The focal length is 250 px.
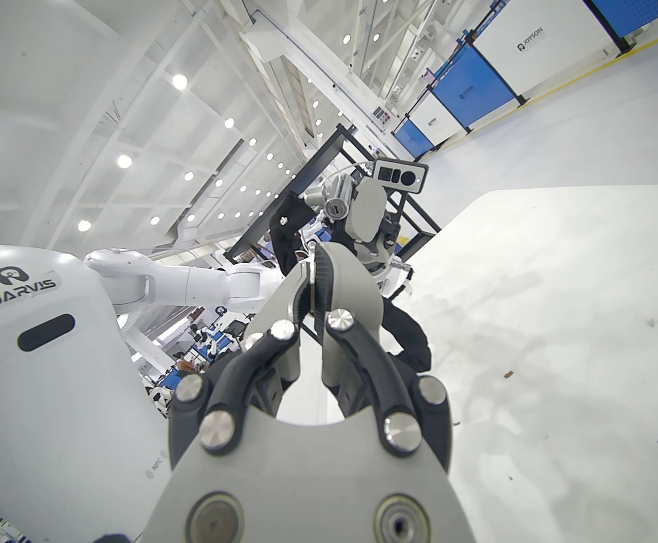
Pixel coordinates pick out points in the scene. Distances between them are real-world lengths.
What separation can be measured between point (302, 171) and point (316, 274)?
105.4 centimetres

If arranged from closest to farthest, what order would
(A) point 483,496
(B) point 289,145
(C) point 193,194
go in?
(A) point 483,496
(C) point 193,194
(B) point 289,145

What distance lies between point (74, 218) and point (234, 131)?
3201mm

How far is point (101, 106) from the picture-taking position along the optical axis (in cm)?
260.7

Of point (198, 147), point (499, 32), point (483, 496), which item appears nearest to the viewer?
point (483, 496)

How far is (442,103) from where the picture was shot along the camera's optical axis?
13.658ft

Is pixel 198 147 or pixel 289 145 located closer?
pixel 198 147

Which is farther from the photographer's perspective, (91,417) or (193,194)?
(193,194)

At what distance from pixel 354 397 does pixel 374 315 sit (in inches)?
1.23

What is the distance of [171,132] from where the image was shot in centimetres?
392.4

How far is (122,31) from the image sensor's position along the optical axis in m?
2.21

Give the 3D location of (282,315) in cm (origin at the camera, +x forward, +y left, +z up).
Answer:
(9.6, 1.5, -2.3)

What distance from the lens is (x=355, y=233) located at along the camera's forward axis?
0.23 meters

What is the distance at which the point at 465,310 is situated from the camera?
386 millimetres

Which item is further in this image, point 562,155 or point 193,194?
point 193,194

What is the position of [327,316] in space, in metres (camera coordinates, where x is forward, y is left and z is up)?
(0.088, -0.003, -0.021)

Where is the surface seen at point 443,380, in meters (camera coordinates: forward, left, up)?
(0.318, -0.167, -0.166)

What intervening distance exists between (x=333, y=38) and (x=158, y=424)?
247.33 inches

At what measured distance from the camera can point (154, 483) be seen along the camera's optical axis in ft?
0.96

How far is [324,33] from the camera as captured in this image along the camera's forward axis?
4351 millimetres

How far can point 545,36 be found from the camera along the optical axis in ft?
7.92

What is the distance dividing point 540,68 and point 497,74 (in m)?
0.56

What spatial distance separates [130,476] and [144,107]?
4352 millimetres
